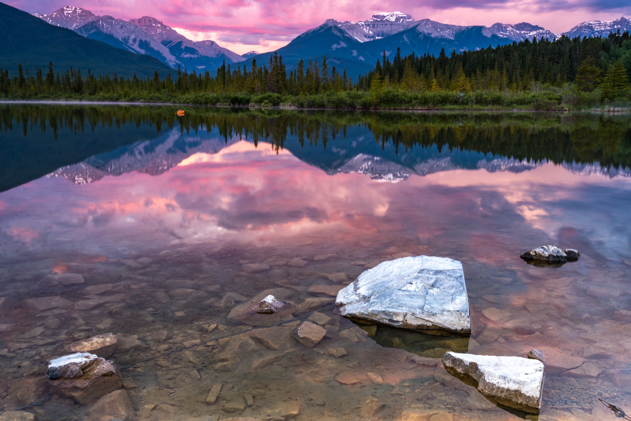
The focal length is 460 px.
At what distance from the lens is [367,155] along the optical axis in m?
25.5

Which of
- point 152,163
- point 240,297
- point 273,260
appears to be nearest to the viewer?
point 240,297

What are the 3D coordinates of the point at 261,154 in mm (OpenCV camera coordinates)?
(-2957, -3121, 25304)

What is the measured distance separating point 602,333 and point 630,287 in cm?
209

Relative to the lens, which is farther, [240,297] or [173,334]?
[240,297]

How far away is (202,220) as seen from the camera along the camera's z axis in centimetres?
1159

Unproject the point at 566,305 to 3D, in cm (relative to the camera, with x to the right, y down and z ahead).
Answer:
(381, 144, 683)

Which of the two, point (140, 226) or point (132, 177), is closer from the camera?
point (140, 226)

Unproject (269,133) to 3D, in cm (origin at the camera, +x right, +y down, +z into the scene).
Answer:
(-382, -642, 3800)

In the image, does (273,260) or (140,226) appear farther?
(140,226)

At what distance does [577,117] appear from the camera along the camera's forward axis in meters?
67.3

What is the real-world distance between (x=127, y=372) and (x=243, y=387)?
1.35 m

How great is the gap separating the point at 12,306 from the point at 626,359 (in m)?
8.18

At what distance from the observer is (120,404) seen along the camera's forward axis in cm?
473

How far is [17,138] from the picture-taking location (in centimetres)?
3105

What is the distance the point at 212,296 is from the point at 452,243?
531 cm

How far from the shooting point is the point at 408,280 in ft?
22.6

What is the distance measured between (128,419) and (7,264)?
5.62 meters

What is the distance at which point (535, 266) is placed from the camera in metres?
8.43

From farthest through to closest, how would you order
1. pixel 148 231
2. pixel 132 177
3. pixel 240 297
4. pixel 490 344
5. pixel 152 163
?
pixel 152 163, pixel 132 177, pixel 148 231, pixel 240 297, pixel 490 344

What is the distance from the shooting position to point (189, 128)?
4200 centimetres

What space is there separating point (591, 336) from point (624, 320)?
80 centimetres

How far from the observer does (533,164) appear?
21739 millimetres
